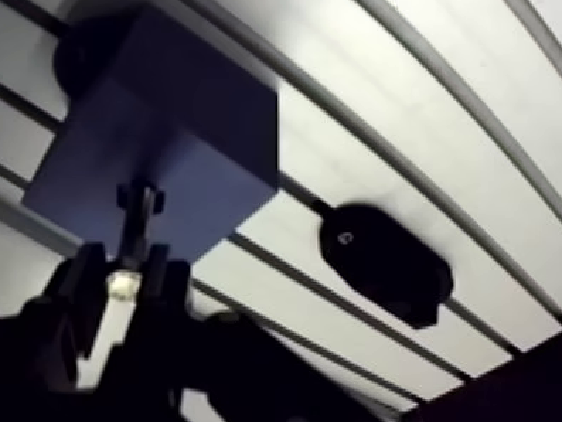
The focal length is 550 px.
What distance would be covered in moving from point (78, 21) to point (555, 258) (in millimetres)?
316

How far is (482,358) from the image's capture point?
40.8 centimetres

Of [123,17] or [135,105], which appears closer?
[135,105]

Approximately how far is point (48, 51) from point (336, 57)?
13.3 centimetres

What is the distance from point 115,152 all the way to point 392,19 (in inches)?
5.32

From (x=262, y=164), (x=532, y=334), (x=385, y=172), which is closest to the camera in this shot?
(x=262, y=164)

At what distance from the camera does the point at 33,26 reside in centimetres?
22.1

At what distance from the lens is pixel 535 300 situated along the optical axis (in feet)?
1.176

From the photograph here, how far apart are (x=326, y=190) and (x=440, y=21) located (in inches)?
4.26

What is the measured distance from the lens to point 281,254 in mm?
322

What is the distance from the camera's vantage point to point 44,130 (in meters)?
0.261

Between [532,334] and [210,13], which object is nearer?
[210,13]

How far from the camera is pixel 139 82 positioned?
0.176 m

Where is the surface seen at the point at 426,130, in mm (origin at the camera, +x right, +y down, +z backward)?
(73, -40, -263)

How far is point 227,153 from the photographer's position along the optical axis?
18.9 centimetres

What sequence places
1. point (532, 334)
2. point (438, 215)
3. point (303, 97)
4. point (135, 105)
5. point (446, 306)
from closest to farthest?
point (135, 105)
point (303, 97)
point (438, 215)
point (446, 306)
point (532, 334)

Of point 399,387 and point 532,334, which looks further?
point 399,387

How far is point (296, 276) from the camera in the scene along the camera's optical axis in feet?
1.118

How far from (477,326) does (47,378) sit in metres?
0.343

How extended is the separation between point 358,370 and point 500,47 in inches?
11.07

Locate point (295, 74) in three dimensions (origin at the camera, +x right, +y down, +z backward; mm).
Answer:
(7, -64, -251)

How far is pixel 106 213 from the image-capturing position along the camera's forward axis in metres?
0.204

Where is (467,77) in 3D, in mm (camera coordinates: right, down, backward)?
(89, -63, -241)
